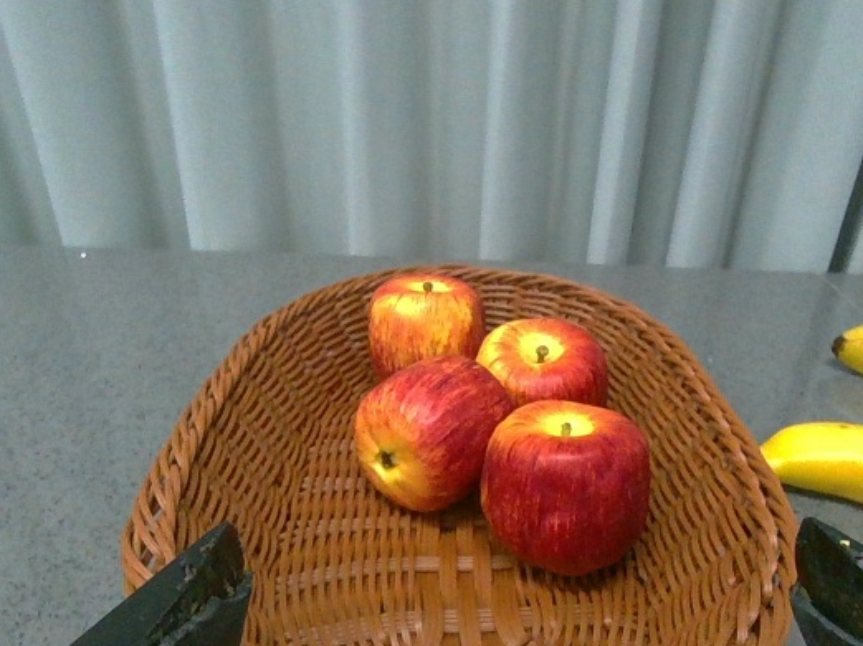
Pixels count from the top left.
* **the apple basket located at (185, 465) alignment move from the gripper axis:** left 110 millimetres, then down 83 millimetres
